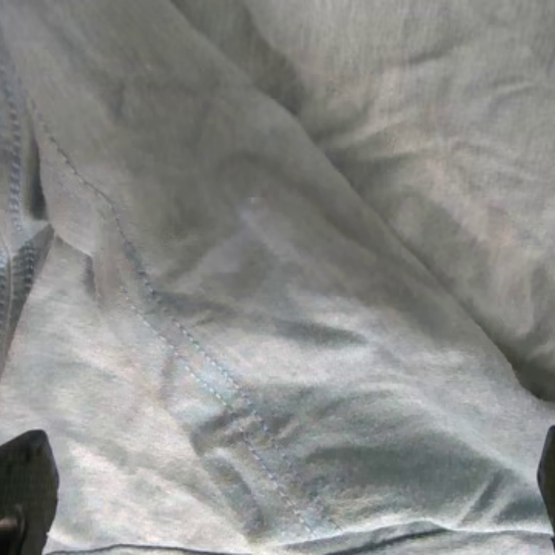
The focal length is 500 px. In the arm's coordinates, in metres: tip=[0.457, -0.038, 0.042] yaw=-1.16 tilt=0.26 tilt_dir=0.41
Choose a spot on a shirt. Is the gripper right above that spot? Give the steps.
Shirt: pixel (393, 278)
Going straight down, the gripper lands at: (298, 377)
Error right in the image ≈ 0.024 m
Error up in the image ≈ 0.028 m
Image right, in the arm's axes = (cos(yaw), sin(yaw)) = (cos(-1.16), sin(-1.16)) = (0.399, -0.917)
Image up, in the arm's axes = (-sin(yaw), cos(yaw)) = (0.917, 0.399)
Move = error right × image right + error up × image up = 0.024 × (0.399, -0.917) + 0.028 × (0.917, 0.399) = (0.035, -0.011) m
New position = tip + move = (0.457, -0.038) + (0.035, -0.011) = (0.492, -0.049) m
Distance to move = √(0.035² + (-0.011)²) = 0.037 m
Lined up (within 0.02 m)? 0.037 ≥ 0.02, so no
